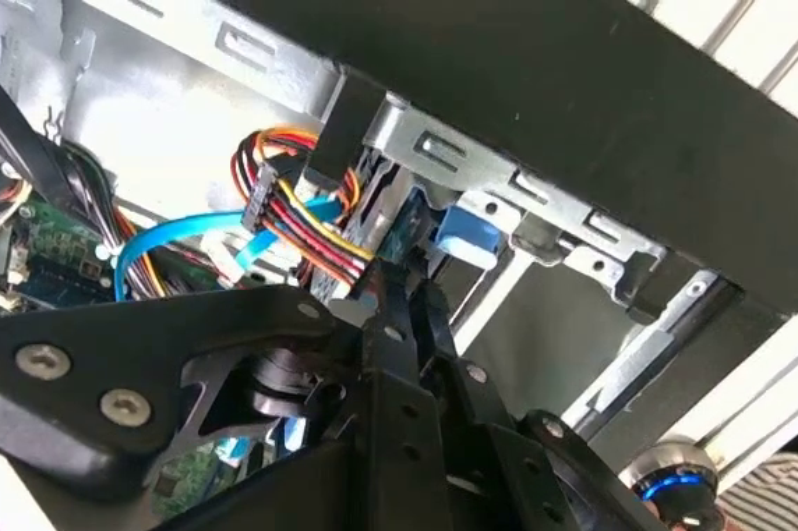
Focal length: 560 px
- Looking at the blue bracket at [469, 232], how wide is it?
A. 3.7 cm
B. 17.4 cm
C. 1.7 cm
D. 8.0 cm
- C.
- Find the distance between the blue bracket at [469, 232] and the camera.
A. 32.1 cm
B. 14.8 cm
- B.
